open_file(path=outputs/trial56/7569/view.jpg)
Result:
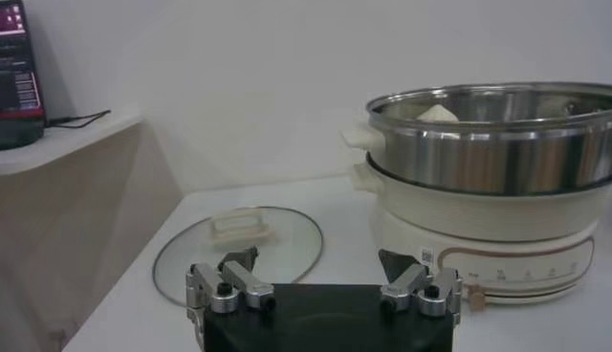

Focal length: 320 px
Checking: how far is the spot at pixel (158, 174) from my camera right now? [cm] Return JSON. {"result_cm": 79.4}
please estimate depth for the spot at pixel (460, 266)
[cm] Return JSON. {"result_cm": 35.6}
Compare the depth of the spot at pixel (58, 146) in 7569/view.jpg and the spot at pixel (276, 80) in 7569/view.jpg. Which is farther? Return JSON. {"result": "spot at pixel (276, 80) in 7569/view.jpg"}
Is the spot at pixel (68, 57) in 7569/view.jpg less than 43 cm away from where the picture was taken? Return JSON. {"result": false}
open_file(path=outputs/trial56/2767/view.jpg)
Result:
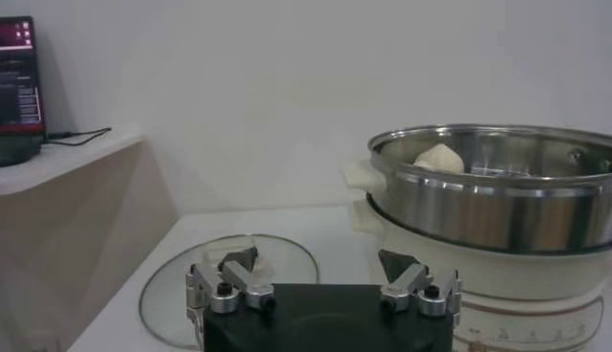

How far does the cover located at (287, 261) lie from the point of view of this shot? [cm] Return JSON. {"result_cm": 56.2}
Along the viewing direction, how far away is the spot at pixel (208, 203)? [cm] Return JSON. {"result_cm": 78.6}
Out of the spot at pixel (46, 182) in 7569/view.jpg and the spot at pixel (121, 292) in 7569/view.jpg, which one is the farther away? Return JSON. {"result": "spot at pixel (46, 182) in 7569/view.jpg"}
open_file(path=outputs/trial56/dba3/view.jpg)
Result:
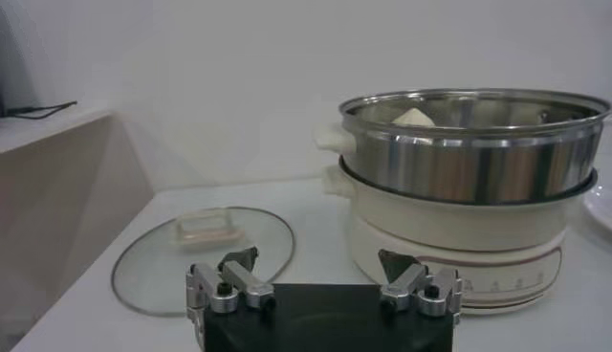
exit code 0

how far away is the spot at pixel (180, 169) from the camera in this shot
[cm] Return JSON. {"result_cm": 76.1}
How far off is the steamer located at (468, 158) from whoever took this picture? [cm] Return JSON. {"result_cm": 28.7}
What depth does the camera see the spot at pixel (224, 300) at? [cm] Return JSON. {"result_cm": 14.3}
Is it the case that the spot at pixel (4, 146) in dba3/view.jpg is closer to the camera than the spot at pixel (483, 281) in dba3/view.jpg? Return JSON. {"result": false}
